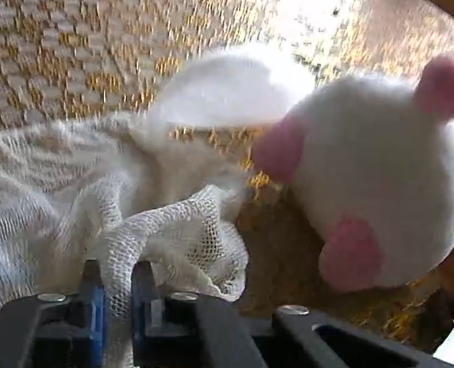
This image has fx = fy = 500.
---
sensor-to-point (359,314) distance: 0.252 m.
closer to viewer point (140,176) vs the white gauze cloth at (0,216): The white gauze cloth at (0,216).
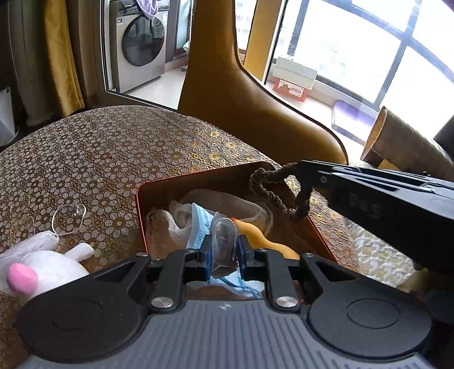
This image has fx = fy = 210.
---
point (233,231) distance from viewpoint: 0.139 m.
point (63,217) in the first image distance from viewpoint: 0.223 m.
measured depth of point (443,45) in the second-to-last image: 0.503 m.
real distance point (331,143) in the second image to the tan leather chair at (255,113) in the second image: 0.264 m.
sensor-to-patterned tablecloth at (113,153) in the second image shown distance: 0.354 m.
